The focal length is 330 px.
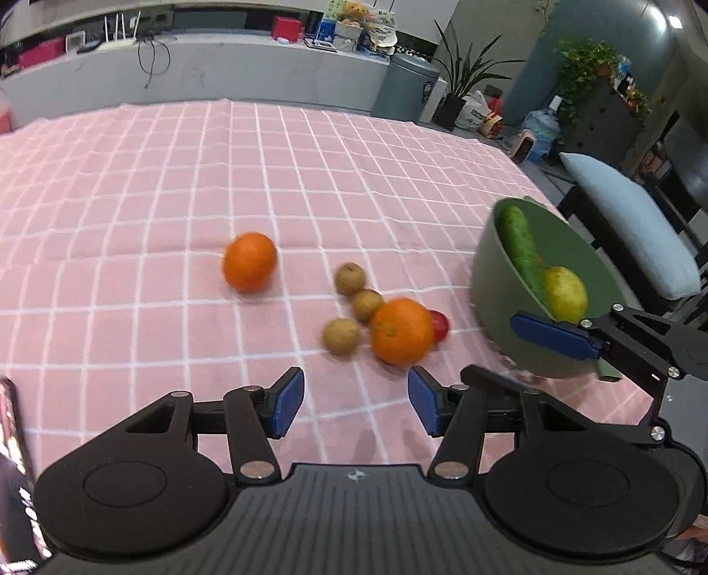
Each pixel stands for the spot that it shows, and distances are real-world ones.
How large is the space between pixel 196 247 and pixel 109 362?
118 mm

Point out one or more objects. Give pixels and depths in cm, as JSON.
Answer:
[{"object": "green bowl", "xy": [491, 283], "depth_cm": 24.6}, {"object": "yellow-green pear", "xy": [564, 293], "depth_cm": 27.6}, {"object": "pink checked tablecloth", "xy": [177, 186], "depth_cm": 28.5}]

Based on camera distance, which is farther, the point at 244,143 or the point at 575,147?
the point at 575,147

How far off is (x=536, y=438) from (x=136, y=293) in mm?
251

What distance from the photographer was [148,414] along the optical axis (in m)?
0.077

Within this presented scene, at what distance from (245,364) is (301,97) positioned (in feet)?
5.336

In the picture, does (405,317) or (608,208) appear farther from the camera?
(608,208)

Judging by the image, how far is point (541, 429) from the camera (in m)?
0.069

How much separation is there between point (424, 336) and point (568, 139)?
2882 millimetres

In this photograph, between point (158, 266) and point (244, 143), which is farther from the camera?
point (244, 143)

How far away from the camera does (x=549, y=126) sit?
1.844 meters

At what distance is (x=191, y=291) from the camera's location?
222 millimetres

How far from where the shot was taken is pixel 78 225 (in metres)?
0.219

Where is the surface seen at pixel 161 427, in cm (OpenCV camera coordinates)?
(-5.6, 3.9, 7.8)

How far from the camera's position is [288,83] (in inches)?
53.42

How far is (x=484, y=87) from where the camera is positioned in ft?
6.235

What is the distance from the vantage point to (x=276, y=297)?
24.3cm

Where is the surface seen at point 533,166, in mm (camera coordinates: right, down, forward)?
(1295, -920, 2008)
